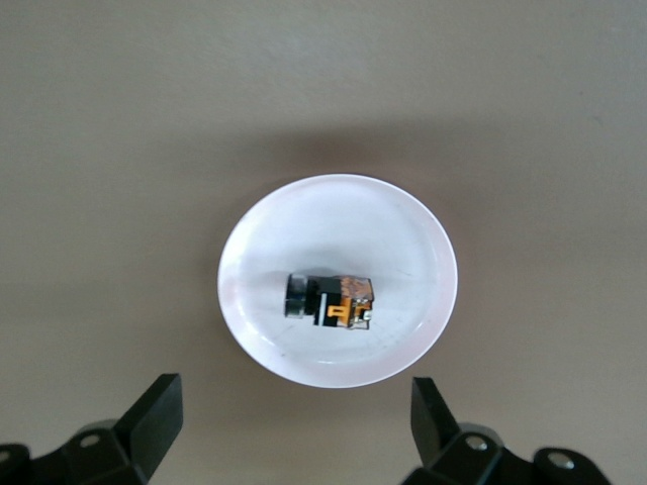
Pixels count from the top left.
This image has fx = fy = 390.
how wide would u say the white plate near (327, 224) is
Just about 18.4 cm.
